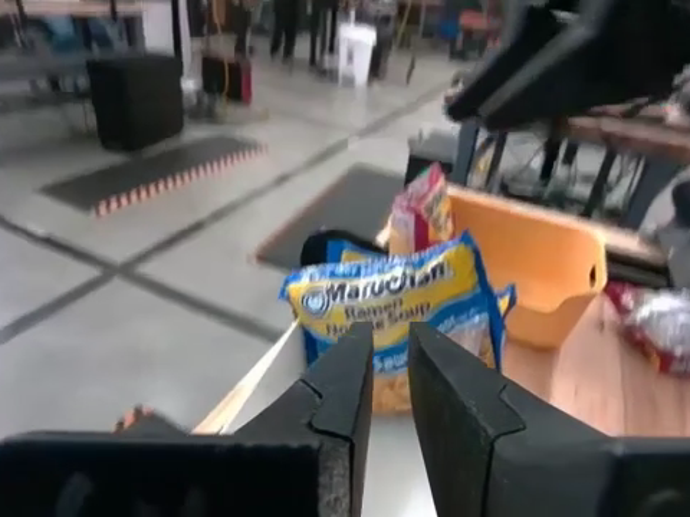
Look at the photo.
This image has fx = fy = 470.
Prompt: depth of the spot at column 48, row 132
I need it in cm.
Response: 325.4cm

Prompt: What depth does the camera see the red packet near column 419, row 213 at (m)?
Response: 0.436m

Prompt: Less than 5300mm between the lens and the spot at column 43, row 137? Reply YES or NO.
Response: YES

